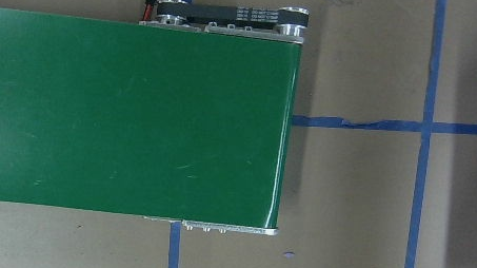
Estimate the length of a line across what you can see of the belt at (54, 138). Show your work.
Physical span: about 14.9 cm
Opposite edges: (48, 205), (66, 17)
Span in the image = sqrt((66 - 48)^2 + (205 - 17)^2) = 189 px
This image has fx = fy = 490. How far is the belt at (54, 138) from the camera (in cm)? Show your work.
Depth = focal length * physical span / span in the image = 490 * 14.9 / 189 = 38.6 cm
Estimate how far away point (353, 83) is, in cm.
46.5
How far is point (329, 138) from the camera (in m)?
0.472
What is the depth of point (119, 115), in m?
0.391
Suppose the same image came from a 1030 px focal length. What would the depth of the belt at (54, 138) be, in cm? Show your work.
Depth = focal length * physical span / span in the image = 1030 * 14.9 / 189 = 81.2 cm
